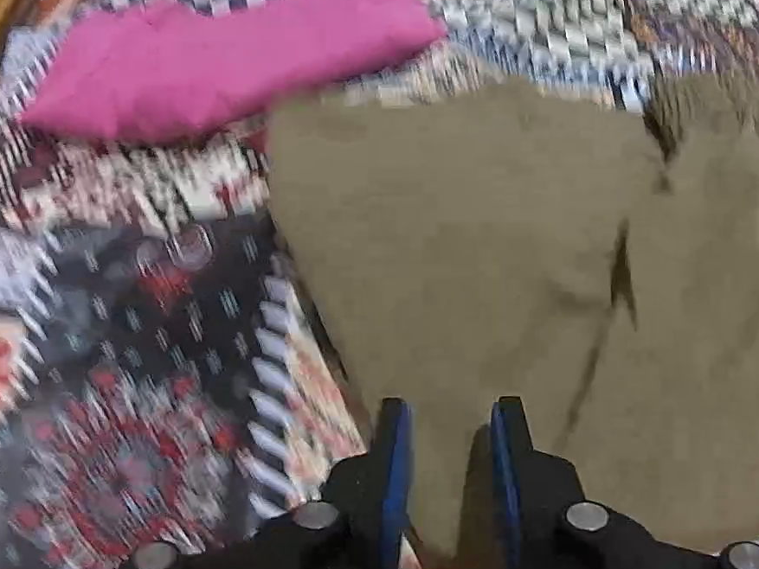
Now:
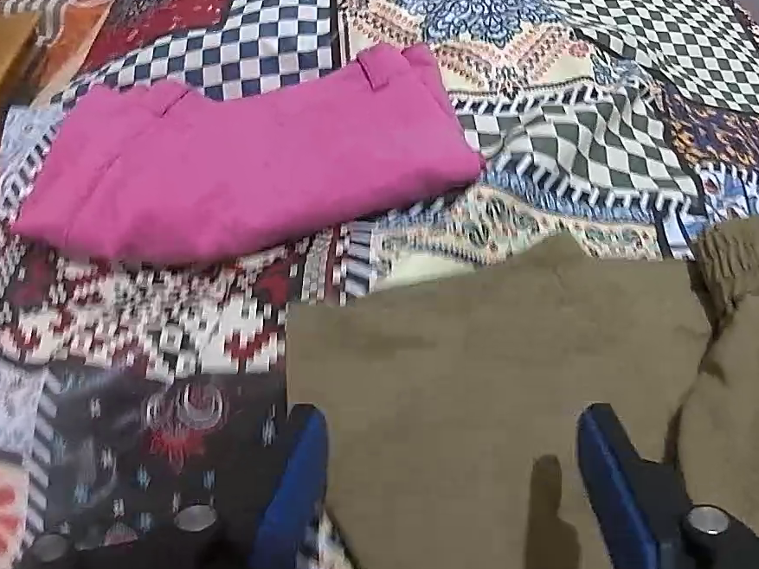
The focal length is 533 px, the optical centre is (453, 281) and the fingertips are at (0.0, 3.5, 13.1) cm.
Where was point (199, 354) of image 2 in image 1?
[189, 204]
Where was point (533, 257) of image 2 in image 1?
[493, 93]
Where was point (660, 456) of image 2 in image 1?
[610, 249]
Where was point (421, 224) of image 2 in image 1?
[391, 79]
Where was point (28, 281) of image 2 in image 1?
[31, 165]
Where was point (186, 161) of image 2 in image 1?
[179, 53]
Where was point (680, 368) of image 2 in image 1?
[630, 182]
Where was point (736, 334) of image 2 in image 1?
[683, 156]
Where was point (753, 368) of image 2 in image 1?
[700, 182]
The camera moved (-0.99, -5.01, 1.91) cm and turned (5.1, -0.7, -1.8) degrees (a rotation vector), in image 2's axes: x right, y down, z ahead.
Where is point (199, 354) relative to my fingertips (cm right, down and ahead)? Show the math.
Match in image 1: (189, 204)
Lens distortion: too large to triangulate
Estimated depth: about 20.4 cm
Right of the camera: about -10.6 cm
Down from the camera: about 3.1 cm
Offset = (right, down, depth) - fingertips = (-10.6, 3.1, 20.4) - (0.0, 3.5, 13.1) = (-10.6, -0.4, 7.3) cm
If I closed now, would that point be between the fingertips? no
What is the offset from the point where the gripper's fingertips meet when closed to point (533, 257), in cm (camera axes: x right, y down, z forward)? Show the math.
Match in image 1: (493, 93)
Lens distortion: too large to triangulate
Estimated depth: about 19.9 cm
Right of the camera = (x - centre x) * depth / focal length = (533 - 453) * 19.9 / 533 = 3.0 cm
Down from the camera = (y - centre y) * depth / focal length = (257 - 281) * 19.9 / 533 = -0.9 cm
Offset = (right, down, depth) - fingertips = (3.0, -0.9, 19.9) - (0.0, 3.5, 13.1) = (3.0, -4.4, 6.8) cm
If I closed now, would that point be between the fingertips? no
